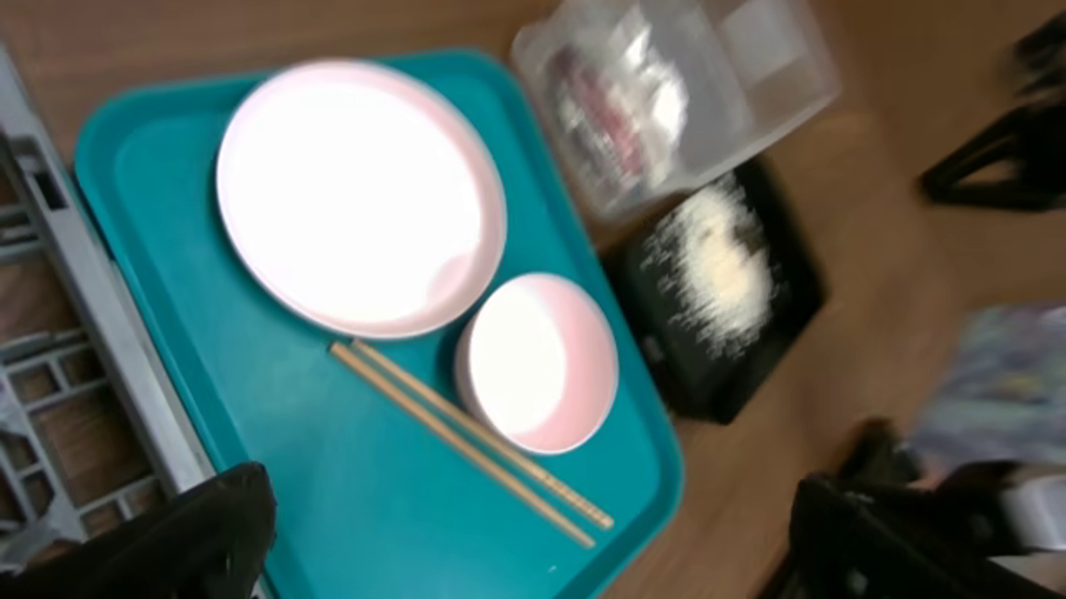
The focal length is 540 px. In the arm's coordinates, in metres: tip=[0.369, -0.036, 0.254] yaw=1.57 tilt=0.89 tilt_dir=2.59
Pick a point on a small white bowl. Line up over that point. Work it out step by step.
Small white bowl: at (538, 351)
Where the gripper would land: (281, 460)
Error right in the image ≈ 0.161 m
Error up in the image ≈ 0.077 m
Image right, in the arm's axes = (cos(yaw), sin(yaw)) = (cos(1.57), sin(1.57)) = (0.001, 1.000)
Image up, in the arm's axes = (-sin(yaw), cos(yaw)) = (-1.000, 0.001)
Move = error right × image right + error up × image up = 0.161 × (0.001, 1.000) + 0.077 × (-1.000, 0.001) = (-0.077, 0.161) m
New position = tip + move = (0.369, -0.036) + (-0.077, 0.161) = (0.292, 0.125) m
Distance to move = √((-0.077)² + 0.161²) = 0.178 m
Lined up already (within 0.02 m)? 0.178 ≥ 0.02, so no
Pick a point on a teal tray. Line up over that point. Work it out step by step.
Teal tray: at (402, 526)
Where the gripper would land: (281, 460)
Error right in the image ≈ 0.075 m
Error up in the image ≈ -0.040 m
Image right, in the arm's axes = (cos(yaw), sin(yaw)) = (cos(1.57), sin(1.57)) = (0.001, 1.000)
Image up, in the arm's axes = (-sin(yaw), cos(yaw)) = (-1.000, 0.001)
Move = error right × image right + error up × image up = 0.075 × (0.001, 1.000) + (-0.040) × (-1.000, 0.001) = (0.040, 0.075) m
New position = tip + move = (0.369, -0.036) + (0.040, 0.075) = (0.409, 0.039) m
Distance to move = √(0.040² + 0.075²) = 0.085 m
Lined up already (within 0.02 m)? 0.085 ≥ 0.02, so no
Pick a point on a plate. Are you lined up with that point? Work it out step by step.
Plate: at (360, 188)
Where the gripper would land: (281, 460)
Error right in the image ≈ 0.027 m
Error up in the image ≈ 0.174 m
Image right, in the arm's axes = (cos(yaw), sin(yaw)) = (cos(1.57), sin(1.57)) = (0.001, 1.000)
Image up, in the arm's axes = (-sin(yaw), cos(yaw)) = (-1.000, 0.001)
Move = error right × image right + error up × image up = 0.027 × (0.001, 1.000) + 0.174 × (-1.000, 0.001) = (-0.174, 0.027) m
New position = tip + move = (0.369, -0.036) + (-0.174, 0.027) = (0.195, -0.009) m
Distance to move = √((-0.174)² + 0.027²) = 0.176 m
Lined up (within 0.02 m)? 0.176 ≥ 0.02, so no
